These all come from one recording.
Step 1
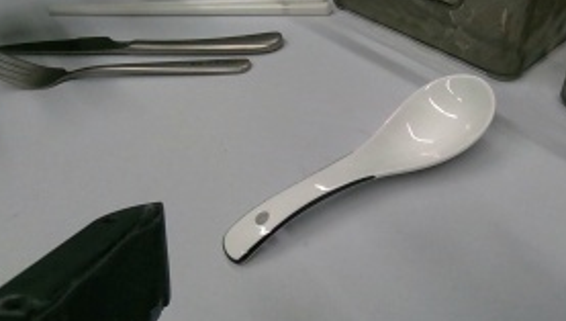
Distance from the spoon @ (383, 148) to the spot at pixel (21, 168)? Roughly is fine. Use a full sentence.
A string stretched from the spot at pixel (21, 168) to the spoon @ (383, 148) would measure 198 mm.
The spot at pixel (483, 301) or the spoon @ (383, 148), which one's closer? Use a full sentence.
In this photo, of the spoon @ (383, 148) and the spot at pixel (483, 301), the one closer to the camera is the spot at pixel (483, 301).
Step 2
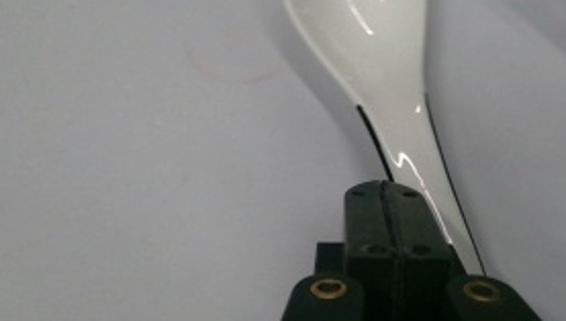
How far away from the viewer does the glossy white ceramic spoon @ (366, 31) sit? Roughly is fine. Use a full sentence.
Looking through the camera, the glossy white ceramic spoon @ (366, 31) is about 119 mm away.
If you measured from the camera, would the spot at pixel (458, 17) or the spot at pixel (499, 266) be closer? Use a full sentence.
When the spot at pixel (458, 17) and the spot at pixel (499, 266) are compared by distance to the camera, the closer is the spot at pixel (499, 266).
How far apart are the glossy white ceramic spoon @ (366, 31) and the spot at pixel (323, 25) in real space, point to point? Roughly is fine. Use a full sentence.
A straight line from the glossy white ceramic spoon @ (366, 31) to the spot at pixel (323, 25) would be 12 mm long.
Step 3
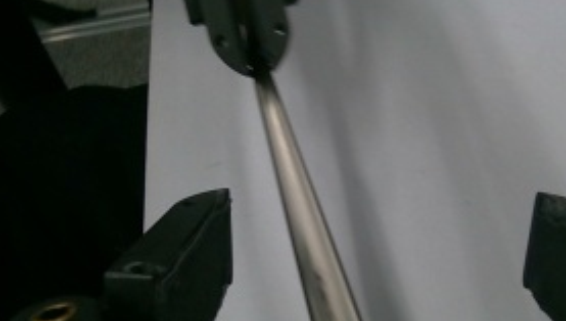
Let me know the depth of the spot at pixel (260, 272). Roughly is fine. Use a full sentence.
The depth of the spot at pixel (260, 272) is 166 mm.
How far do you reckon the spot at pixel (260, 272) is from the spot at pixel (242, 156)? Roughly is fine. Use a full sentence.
Measured in 3D, the distance from the spot at pixel (260, 272) to the spot at pixel (242, 156) is 53 mm.
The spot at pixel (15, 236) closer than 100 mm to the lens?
no
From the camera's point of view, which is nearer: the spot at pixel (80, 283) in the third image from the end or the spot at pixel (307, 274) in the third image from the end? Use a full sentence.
Of the spot at pixel (80, 283) in the third image from the end and the spot at pixel (307, 274) in the third image from the end, the lower depth value goes to the spot at pixel (80, 283) in the third image from the end.
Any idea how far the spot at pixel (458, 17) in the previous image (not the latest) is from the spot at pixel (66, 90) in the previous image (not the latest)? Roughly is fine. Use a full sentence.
distance from the spot at pixel (458, 17) in the previous image (not the latest) to the spot at pixel (66, 90) in the previous image (not the latest) is roughly 122 mm
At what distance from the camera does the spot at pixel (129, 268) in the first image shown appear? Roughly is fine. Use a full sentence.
The distance from the camera to the spot at pixel (129, 268) in the first image shown is 74 mm.
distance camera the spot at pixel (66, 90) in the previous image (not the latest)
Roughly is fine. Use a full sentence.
From where the picture was taken, the spot at pixel (66, 90) in the previous image (not the latest) is about 144 mm away.
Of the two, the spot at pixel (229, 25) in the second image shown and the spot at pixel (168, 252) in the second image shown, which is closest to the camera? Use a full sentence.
For the spot at pixel (229, 25) in the second image shown versus the spot at pixel (168, 252) in the second image shown, closer to the camera is the spot at pixel (168, 252) in the second image shown.
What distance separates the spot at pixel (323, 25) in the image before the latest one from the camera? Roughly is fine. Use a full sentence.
The camera sees the spot at pixel (323, 25) in the image before the latest one at a depth of 122 mm.
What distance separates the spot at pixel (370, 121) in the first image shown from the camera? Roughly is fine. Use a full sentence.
The distance from the camera to the spot at pixel (370, 121) in the first image shown is 224 mm.
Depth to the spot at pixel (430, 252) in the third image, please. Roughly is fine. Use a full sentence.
The spot at pixel (430, 252) in the third image lies at roughly 158 mm from the camera.
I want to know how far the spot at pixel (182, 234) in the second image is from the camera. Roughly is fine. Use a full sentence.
The camera is separated from the spot at pixel (182, 234) in the second image by 120 mm.
